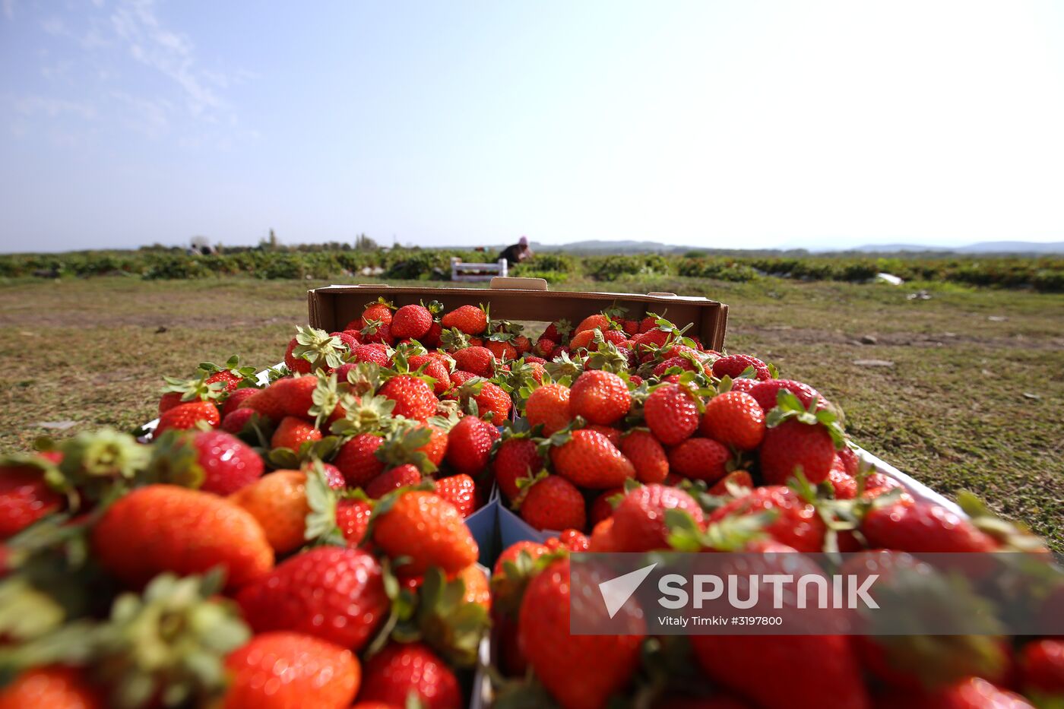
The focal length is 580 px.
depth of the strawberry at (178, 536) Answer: 5.9 in
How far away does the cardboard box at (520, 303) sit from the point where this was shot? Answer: 17.9 in
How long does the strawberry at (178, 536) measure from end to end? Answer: 1.8 in
